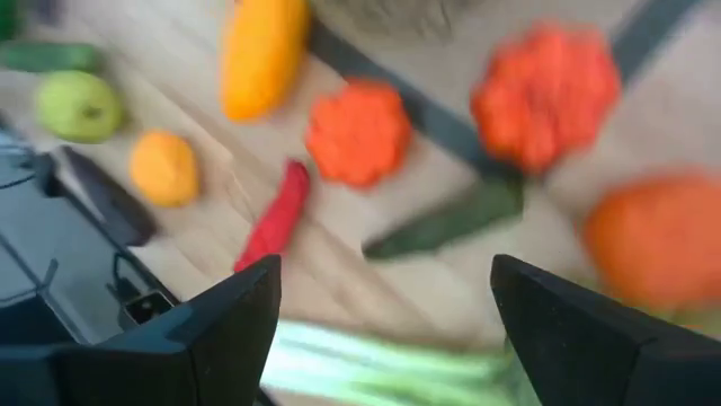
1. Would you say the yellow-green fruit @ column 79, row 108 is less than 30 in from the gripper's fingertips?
Yes.
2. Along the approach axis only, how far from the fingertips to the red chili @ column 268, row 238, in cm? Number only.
19.6
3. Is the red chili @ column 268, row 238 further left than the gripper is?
Yes.
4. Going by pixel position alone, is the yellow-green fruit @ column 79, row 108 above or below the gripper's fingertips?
Above.
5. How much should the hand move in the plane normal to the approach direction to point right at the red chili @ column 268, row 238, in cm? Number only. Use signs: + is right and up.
(-8.8, -8.3)
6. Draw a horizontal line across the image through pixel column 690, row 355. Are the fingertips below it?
No.
